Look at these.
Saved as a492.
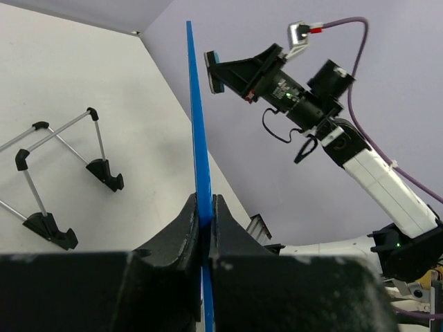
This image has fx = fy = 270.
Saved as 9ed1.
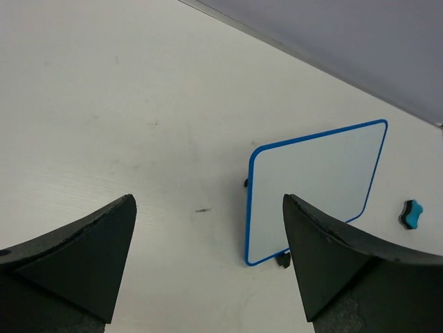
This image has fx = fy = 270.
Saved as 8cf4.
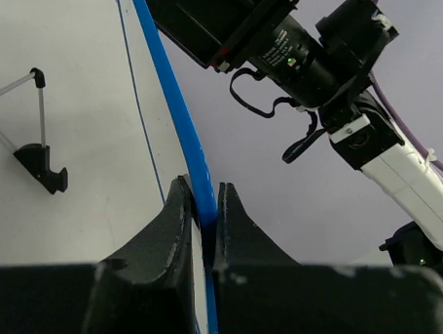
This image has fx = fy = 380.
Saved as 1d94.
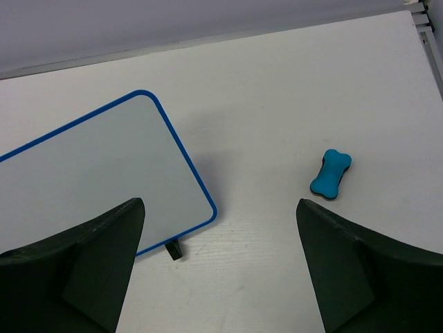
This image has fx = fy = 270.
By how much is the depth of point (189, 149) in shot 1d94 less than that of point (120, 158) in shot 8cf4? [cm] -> 17.1cm.
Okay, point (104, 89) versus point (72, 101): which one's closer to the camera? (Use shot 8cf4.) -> Point (72, 101).
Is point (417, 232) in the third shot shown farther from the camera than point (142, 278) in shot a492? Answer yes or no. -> Yes.
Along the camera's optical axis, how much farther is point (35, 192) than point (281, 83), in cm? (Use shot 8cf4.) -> Around 10.6cm.
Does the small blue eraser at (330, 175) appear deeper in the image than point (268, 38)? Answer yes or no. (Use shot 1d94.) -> No.
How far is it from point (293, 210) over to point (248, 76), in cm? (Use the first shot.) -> Around 54.5cm.
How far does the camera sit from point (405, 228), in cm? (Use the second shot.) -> Around 64.4cm.
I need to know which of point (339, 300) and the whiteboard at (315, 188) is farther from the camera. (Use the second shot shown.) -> The whiteboard at (315, 188).
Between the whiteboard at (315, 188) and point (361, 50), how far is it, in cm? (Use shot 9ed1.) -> Around 40.7cm.
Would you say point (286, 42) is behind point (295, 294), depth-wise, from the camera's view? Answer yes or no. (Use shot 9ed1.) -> Yes.
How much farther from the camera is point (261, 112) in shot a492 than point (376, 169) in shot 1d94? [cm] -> 44.4cm.
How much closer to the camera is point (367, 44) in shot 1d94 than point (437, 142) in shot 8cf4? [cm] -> 28.6cm.
